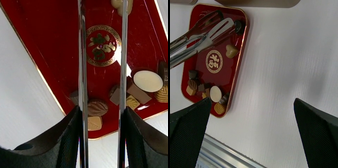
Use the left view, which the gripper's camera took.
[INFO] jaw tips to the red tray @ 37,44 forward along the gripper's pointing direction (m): 0.124
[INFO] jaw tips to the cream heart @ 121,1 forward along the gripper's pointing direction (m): 0.144
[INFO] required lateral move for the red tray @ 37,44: left
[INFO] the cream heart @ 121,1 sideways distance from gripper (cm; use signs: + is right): 2.3
